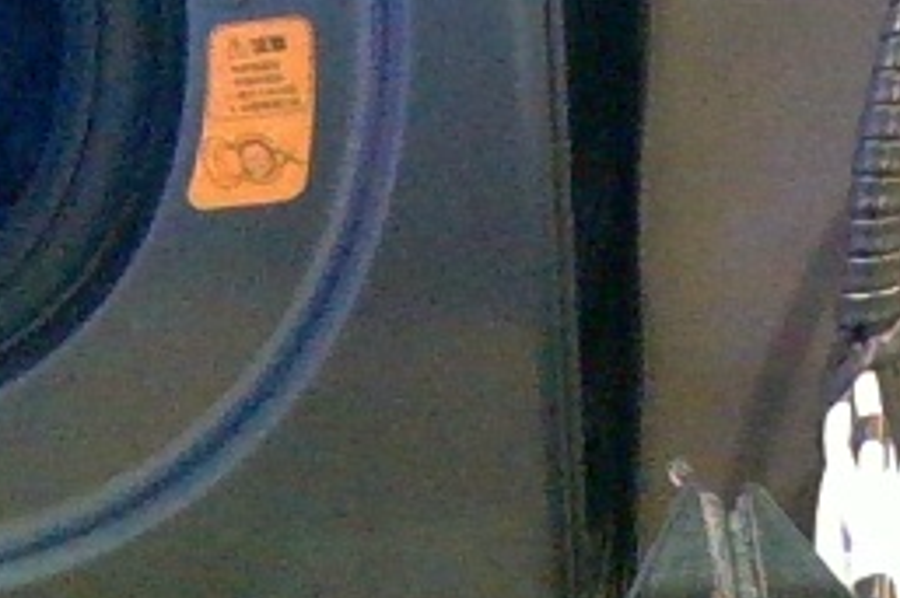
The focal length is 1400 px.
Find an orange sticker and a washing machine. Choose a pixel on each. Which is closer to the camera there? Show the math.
Orange sticker: pixel (257, 148), depth ≈ 42.2 cm
Washing machine: pixel (22, 421), depth ≈ 49.2 cm
Comparison: 42.2 < 49.2
Answer: orange sticker
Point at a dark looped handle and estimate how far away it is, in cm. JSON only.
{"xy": [870, 312], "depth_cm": 26.2}
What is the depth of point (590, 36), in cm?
41.7
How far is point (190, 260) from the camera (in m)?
0.448
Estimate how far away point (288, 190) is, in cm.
42.9
